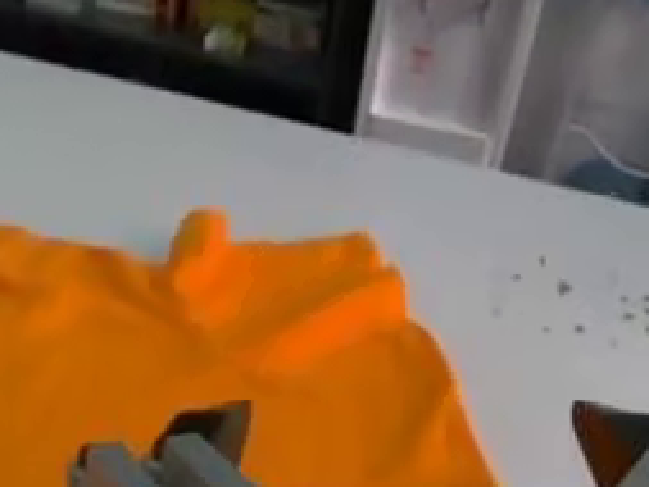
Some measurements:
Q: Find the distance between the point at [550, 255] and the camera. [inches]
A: 21.9
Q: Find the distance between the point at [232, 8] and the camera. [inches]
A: 75.1
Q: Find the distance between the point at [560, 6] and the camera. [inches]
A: 71.8
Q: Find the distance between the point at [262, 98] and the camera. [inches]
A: 77.8
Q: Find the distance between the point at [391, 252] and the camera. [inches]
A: 20.9
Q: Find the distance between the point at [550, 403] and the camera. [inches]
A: 16.8
